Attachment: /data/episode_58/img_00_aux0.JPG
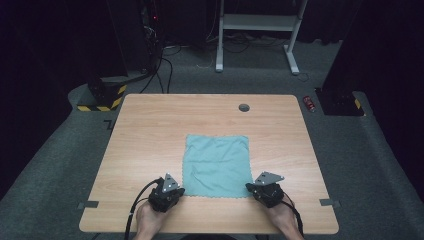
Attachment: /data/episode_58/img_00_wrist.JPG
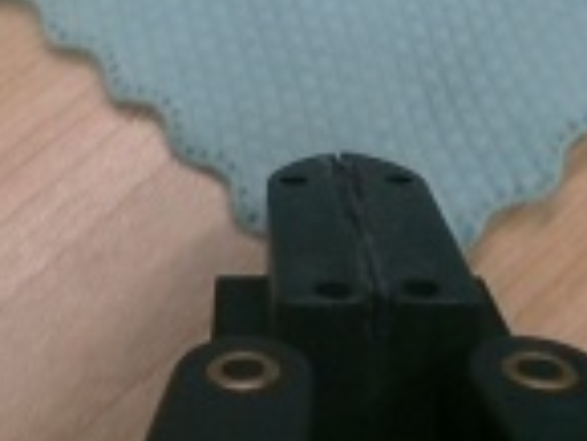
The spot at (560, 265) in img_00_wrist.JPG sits 0.117 m from the camera.
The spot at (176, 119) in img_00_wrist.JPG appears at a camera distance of 0.123 m.
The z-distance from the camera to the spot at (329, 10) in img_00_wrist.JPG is 0.130 m.
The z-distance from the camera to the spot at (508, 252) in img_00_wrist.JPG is 0.117 m.
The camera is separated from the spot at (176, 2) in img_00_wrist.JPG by 0.130 m.
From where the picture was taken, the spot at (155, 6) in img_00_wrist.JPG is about 0.129 m away.
